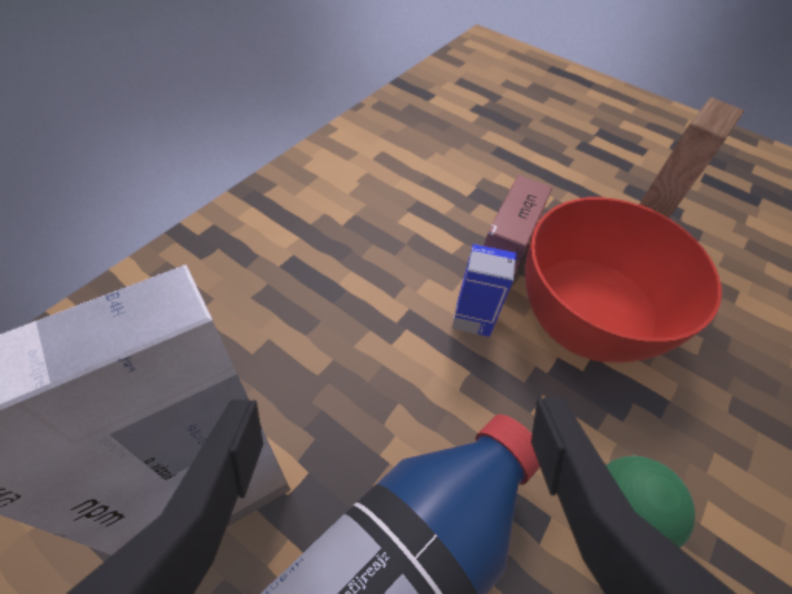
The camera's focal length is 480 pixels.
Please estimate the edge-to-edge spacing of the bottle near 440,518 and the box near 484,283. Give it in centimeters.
approx. 6.5 centimeters
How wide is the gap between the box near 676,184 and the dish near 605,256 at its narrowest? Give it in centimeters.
approx. 1.2 centimeters
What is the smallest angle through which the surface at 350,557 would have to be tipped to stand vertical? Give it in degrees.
approx. 63 deg
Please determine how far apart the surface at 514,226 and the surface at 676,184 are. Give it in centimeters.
approx. 10.5 centimeters
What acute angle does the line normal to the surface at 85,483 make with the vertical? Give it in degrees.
approx. 90 deg
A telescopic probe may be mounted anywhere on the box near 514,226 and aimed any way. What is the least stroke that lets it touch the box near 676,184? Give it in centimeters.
approx. 5.9 centimeters
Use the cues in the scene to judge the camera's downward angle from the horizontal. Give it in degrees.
approx. 54 deg
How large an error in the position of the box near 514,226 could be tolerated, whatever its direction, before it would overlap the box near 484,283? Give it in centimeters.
approx. 2.0 centimeters
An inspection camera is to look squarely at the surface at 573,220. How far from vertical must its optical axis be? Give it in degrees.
approx. 81 deg
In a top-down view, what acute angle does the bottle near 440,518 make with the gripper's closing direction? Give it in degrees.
approx. 43 deg
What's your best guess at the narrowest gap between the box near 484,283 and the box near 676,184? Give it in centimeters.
approx. 11.7 centimeters
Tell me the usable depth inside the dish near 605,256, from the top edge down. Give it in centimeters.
approx. 4.5 centimeters
